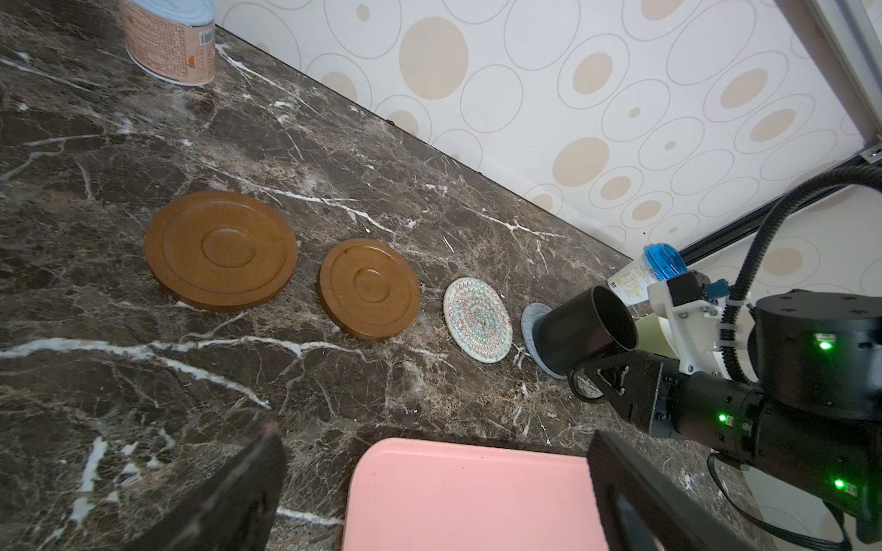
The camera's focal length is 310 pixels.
**Question:** Suppose you trimmed away the right half of the picture. Would most of the black ceramic mug at (582, 329) remain?
**Answer:** No.

**Question:** Were the black ceramic mug at (582, 329) exchanged with an item placed at the very middle of the picture, in which direction, right or left, would the black ceramic mug at (582, 329) be carried?
**Answer:** Left.

